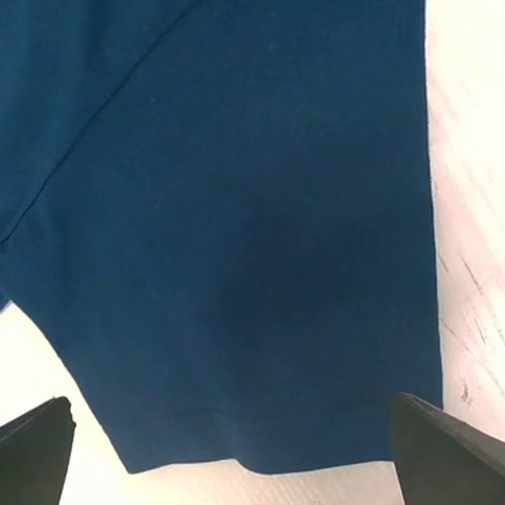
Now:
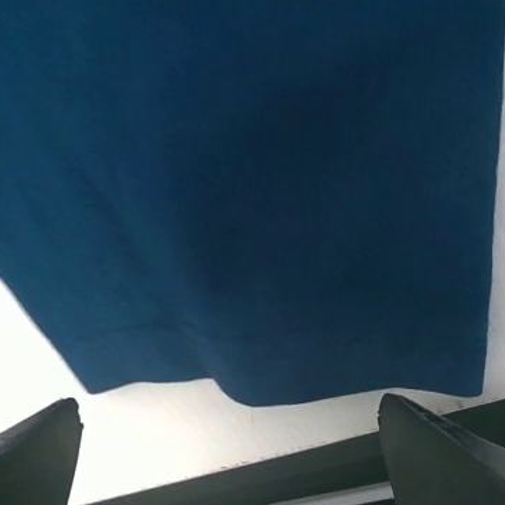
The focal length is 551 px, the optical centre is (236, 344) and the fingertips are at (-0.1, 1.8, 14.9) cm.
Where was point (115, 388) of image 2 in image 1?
[151, 469]
